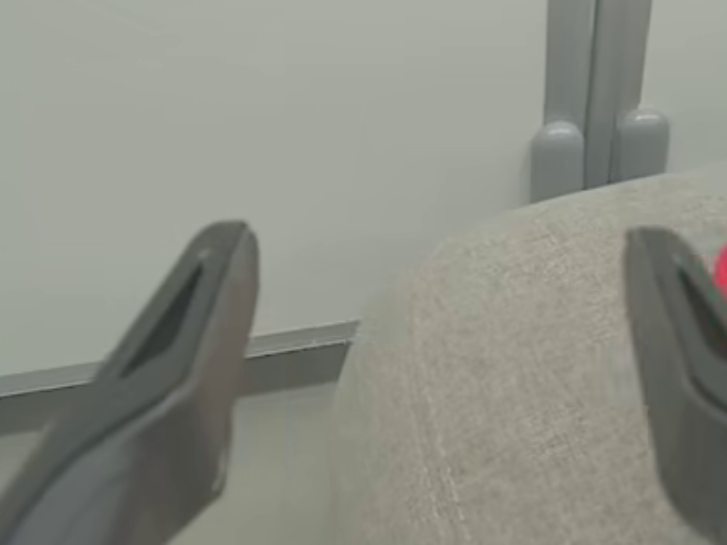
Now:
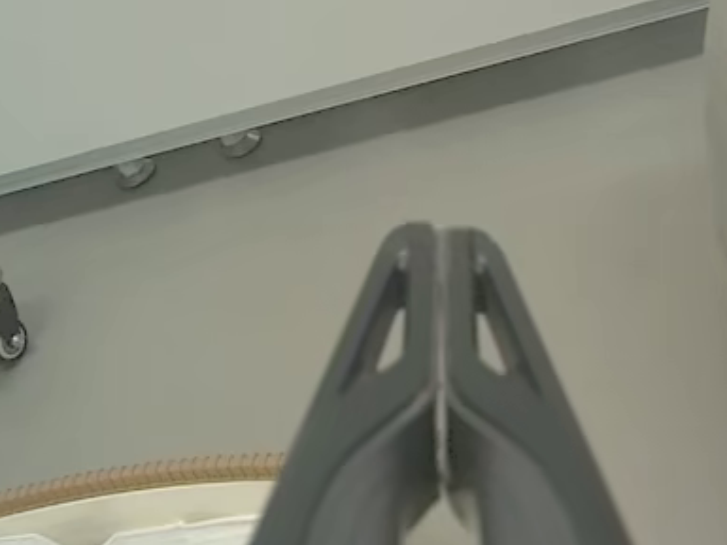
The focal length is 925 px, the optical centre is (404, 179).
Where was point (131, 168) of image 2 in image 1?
out of view
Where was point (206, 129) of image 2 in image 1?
out of view
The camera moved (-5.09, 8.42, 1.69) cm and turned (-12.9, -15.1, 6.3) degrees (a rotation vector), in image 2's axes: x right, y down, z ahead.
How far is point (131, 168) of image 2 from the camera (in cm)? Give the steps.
In image 1: out of view, so can't triangulate
Estimated depth ≈ 85.0 cm
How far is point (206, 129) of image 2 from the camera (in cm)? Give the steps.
In image 1: out of view, so can't triangulate
Estimated depth ≈ 78.0 cm
